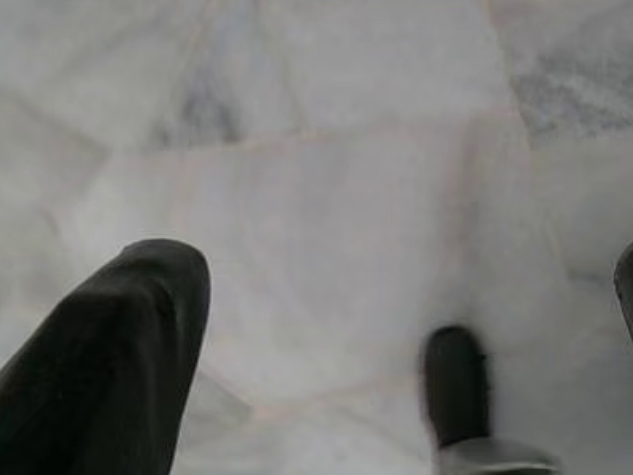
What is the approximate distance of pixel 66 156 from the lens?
2.380ft

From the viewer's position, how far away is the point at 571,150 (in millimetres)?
643

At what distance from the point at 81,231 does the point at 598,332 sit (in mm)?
558

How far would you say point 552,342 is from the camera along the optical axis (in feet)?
2.105

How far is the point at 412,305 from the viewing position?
2.182 ft

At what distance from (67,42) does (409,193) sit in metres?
0.411

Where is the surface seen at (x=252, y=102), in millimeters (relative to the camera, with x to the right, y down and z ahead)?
(-67, -144, 690)

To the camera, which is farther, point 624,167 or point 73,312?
point 624,167

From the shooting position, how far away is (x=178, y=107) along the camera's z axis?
702 millimetres

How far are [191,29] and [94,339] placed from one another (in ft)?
2.236

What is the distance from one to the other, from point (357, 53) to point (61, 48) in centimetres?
32.8

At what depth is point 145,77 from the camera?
709 mm

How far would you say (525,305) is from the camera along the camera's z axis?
0.647 meters

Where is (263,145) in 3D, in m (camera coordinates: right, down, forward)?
(-0.055, -0.098, 0.689)

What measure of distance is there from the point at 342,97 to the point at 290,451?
378 millimetres

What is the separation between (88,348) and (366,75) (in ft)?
2.083

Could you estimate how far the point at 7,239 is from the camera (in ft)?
2.429

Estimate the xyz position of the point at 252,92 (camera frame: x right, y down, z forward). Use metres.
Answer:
(-0.067, -0.154, 0.690)

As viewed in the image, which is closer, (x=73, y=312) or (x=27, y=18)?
(x=73, y=312)

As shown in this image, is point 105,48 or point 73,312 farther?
point 105,48

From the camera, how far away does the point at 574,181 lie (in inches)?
25.31
